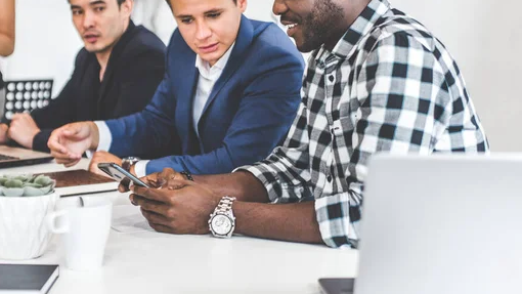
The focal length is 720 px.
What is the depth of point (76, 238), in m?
1.152
